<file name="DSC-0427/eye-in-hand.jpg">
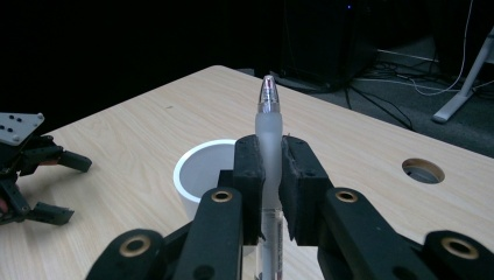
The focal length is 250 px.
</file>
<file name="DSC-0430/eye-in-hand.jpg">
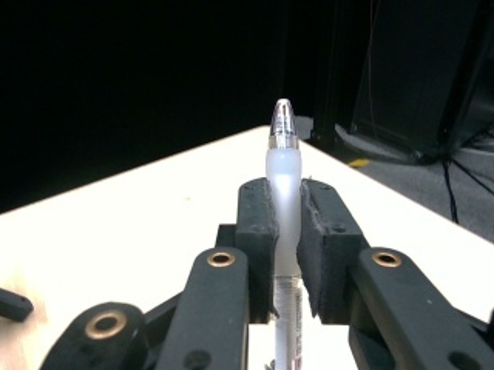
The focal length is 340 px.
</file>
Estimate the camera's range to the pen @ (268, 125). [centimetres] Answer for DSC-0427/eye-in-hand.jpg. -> 9.9
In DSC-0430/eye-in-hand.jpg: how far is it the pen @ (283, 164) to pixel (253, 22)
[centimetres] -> 118.3
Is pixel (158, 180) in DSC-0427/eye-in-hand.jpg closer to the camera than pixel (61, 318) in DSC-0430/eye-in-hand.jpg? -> No
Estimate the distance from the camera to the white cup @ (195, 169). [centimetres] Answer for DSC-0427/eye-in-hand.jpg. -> 26.7
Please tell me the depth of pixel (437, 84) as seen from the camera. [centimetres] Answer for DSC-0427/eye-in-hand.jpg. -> 181.4
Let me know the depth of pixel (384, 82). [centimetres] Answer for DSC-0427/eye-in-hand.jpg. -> 190.4
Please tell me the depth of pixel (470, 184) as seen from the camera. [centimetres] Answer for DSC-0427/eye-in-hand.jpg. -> 31.9
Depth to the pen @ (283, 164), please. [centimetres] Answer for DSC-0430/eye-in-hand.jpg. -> 10.2
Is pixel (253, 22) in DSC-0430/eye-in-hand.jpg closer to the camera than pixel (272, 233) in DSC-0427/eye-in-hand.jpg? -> No
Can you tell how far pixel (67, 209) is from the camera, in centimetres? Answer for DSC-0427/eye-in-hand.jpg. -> 30.8
